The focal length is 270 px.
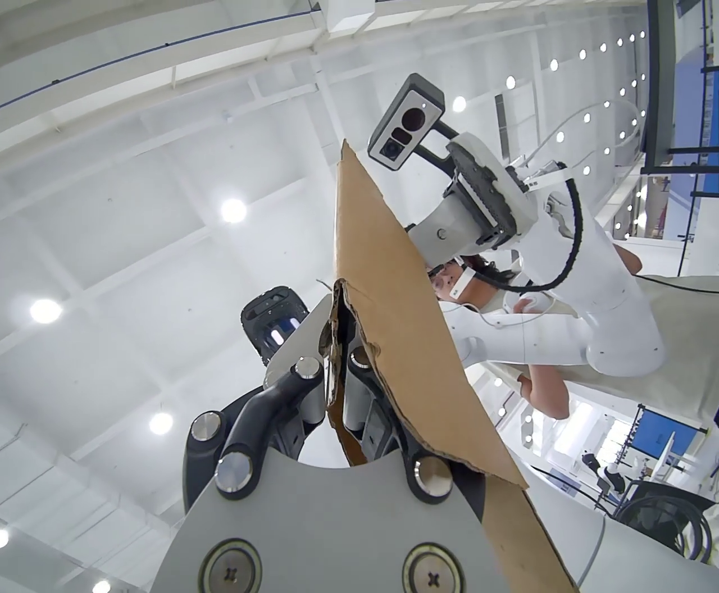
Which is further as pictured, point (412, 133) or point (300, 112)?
point (300, 112)

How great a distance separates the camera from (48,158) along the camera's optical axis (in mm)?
2743

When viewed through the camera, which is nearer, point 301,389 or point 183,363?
point 301,389

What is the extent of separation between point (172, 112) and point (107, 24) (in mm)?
1020

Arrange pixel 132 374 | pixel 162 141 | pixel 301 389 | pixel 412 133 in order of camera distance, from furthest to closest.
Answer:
1. pixel 132 374
2. pixel 162 141
3. pixel 412 133
4. pixel 301 389

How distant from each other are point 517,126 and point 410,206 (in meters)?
2.43

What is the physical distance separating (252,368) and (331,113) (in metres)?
3.90

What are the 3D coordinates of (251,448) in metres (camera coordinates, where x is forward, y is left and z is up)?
(0.061, 0.021, -0.036)

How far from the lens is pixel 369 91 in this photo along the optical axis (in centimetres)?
347.6

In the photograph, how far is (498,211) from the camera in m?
0.16

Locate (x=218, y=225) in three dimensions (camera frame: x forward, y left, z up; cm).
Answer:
(374.1, 173.7, 89.1)

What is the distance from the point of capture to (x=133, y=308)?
11.949 ft

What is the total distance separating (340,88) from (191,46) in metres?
1.72

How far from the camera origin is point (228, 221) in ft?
12.37

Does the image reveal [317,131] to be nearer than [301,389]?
No

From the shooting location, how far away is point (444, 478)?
5.4 centimetres

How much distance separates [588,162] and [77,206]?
782.6cm

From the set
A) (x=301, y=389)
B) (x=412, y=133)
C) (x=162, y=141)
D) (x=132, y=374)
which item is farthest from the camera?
(x=132, y=374)

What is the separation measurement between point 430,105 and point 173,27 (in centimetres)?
380.0

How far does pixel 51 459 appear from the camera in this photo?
3355 mm

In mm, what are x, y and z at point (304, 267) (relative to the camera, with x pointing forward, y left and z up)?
(4211, 616, 348)

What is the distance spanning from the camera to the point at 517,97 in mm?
3988

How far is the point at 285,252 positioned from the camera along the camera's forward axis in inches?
161.69
